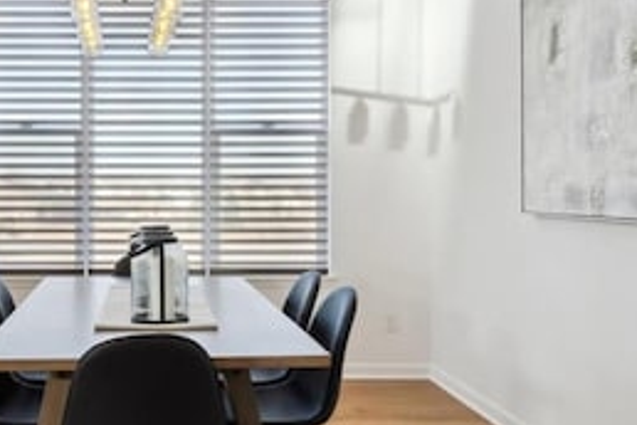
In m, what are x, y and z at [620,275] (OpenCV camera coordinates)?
(1.08, 0.23, 3.28)

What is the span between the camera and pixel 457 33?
15.6ft

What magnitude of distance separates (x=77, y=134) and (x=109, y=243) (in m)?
0.72

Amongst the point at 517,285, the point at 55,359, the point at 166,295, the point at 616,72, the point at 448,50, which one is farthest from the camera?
the point at 448,50

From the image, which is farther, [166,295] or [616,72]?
[616,72]

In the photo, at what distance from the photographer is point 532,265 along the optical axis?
3.97 meters

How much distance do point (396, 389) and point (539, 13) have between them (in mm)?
2283

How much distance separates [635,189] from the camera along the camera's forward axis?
10.2 feet

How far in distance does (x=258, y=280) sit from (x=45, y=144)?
1.60 m

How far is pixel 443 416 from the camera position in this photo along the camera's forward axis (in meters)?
4.40

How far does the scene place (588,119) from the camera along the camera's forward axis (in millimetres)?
3421

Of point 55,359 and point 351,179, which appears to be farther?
point 351,179

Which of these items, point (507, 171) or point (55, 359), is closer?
point (55, 359)

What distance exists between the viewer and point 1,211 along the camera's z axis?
4.65m

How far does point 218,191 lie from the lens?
5004mm

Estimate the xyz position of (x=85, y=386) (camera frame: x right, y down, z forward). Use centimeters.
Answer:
(-54, 41, 175)

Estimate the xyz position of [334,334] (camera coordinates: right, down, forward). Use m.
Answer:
(0.04, 0.40, 2.68)

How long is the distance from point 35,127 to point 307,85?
1.75 meters

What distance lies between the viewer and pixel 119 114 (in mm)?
4831

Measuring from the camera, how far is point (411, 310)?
5.19 metres

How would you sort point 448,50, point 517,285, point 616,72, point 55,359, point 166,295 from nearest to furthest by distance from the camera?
1. point 55,359
2. point 166,295
3. point 616,72
4. point 517,285
5. point 448,50

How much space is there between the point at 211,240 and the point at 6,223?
1.31 metres

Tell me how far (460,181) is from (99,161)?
2.14 metres
